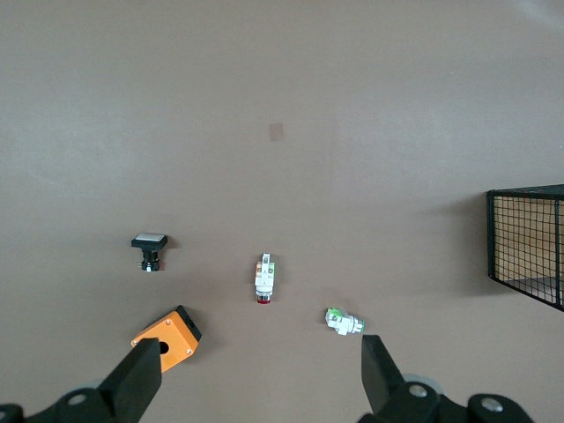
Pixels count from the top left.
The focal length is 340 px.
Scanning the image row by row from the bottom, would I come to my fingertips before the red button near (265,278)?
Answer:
Yes.
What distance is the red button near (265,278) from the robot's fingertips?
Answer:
Something like 0.402 m.
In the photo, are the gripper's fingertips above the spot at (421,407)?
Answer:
Yes.
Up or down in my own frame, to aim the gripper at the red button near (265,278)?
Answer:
Move the gripper down.
